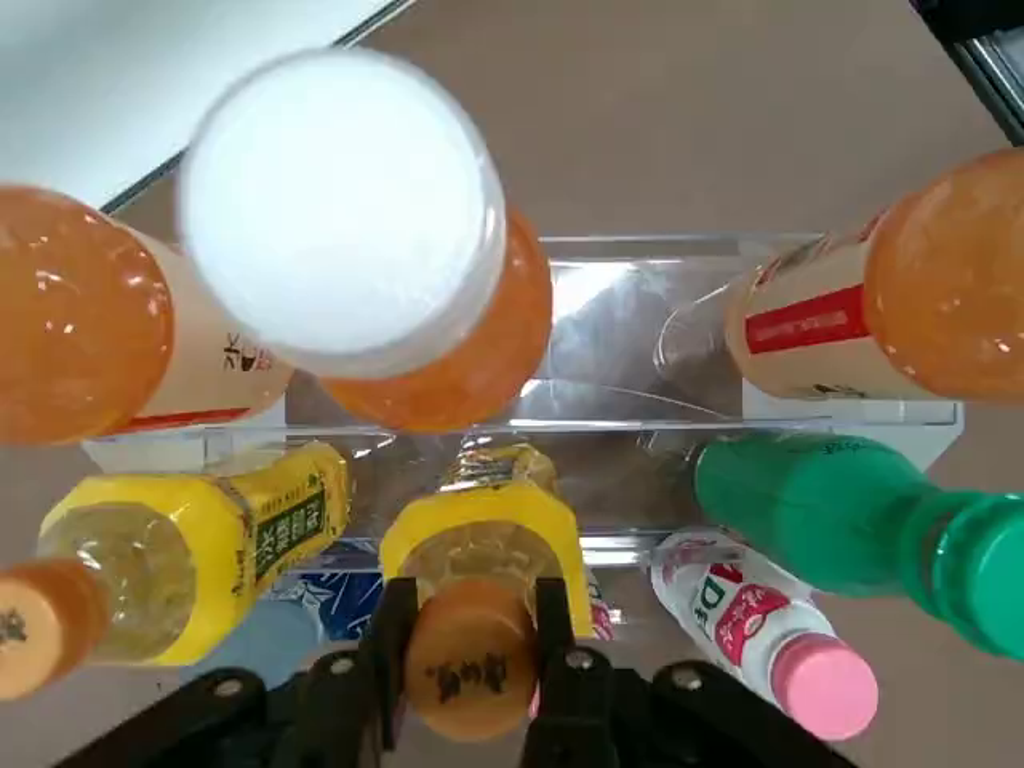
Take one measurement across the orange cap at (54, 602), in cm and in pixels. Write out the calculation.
Physical size ≈ 2.8 cm
Opposite edges: (54, 559), (54, 679)
Size in pixels = 679 − 559 = 120 px
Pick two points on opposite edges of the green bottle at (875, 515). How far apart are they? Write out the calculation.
Physical size ≈ 5.6 cm
Opposite edges: (847, 594), (898, 454)
Size in pixels = √((898 − 847)² + (594 − 454)²) = 149 px
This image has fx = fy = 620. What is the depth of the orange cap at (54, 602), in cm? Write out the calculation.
Depth = focal length × physical size / size in pixels = 620 × 2.8 / 120 = 14.5 cm
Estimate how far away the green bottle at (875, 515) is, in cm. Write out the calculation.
Depth = focal length × physical size / size in pixels = 620 × 5.6 / 149 = 23.3 cm
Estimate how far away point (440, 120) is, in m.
0.072
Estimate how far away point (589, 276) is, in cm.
26.4
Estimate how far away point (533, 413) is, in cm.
27.2
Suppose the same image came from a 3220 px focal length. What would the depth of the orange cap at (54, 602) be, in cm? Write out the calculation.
Depth = focal length × physical size / size in pixels = 3220 × 2.8 / 120 = 75.1 cm
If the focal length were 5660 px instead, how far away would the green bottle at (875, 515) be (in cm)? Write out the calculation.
Depth = focal length × physical size / size in pixels = 5660 × 5.6 / 149 = 212.7 cm
